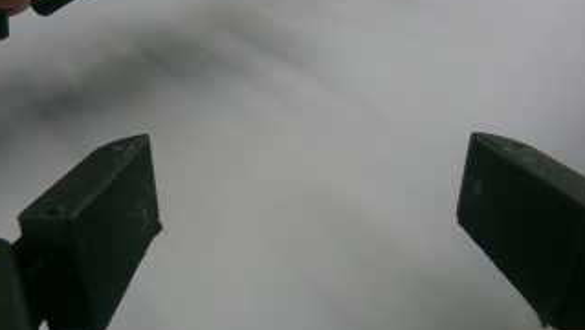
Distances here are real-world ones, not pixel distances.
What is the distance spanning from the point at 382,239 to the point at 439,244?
0.03 meters

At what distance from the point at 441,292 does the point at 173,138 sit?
18.5 centimetres

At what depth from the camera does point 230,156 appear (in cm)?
24.6

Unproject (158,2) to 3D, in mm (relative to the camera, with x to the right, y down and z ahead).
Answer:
(-130, -158, 381)

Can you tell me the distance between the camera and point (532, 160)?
0.09 metres

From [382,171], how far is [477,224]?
12.3 cm

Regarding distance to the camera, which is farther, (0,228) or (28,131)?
(28,131)

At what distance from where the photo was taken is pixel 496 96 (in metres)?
0.24

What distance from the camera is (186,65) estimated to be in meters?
0.31

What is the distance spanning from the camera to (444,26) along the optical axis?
0.28 meters

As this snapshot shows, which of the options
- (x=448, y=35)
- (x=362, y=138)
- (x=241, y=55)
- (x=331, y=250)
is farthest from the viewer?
(x=241, y=55)

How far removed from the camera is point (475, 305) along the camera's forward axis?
0.17 meters

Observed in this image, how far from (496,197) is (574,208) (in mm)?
21

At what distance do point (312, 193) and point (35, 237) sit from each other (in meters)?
0.16

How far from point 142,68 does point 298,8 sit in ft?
0.45

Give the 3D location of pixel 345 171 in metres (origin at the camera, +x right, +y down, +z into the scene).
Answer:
(0.030, 0.004, 0.225)

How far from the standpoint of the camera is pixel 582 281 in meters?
0.07

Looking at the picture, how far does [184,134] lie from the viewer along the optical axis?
0.27 m

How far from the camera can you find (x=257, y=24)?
1.074ft

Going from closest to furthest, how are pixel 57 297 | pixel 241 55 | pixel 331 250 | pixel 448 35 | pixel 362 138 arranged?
1. pixel 57 297
2. pixel 331 250
3. pixel 362 138
4. pixel 448 35
5. pixel 241 55

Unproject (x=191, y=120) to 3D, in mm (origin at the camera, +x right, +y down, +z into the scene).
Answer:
(-69, -31, 272)

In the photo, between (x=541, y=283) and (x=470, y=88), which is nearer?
(x=541, y=283)
